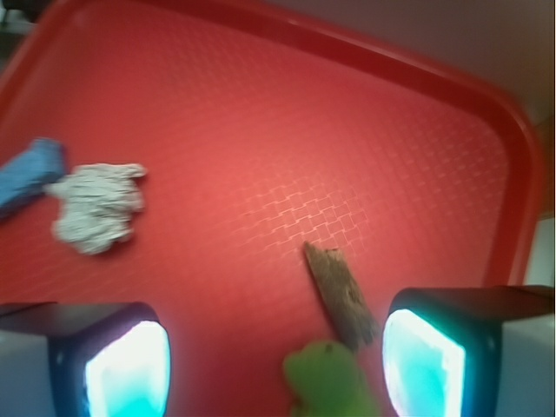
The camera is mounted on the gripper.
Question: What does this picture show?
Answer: It shows a red tray holding a few small objects, seen from above between the two glowing fingers of my gripper.

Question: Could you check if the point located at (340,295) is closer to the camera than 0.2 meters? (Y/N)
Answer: Y

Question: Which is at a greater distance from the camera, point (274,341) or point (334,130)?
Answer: Point (334,130)

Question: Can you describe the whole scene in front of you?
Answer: I'm looking down into a red tray with a raised rim and a textured surface. A blue object and a crumpled whitish wad lie on the left, while a thin brown piece and a green object lie nearer the gripper. My two gripper fingers show at the bottom corners, with bright bluish light on their inner faces.

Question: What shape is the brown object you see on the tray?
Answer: It is long and thin, narrowing at one end.

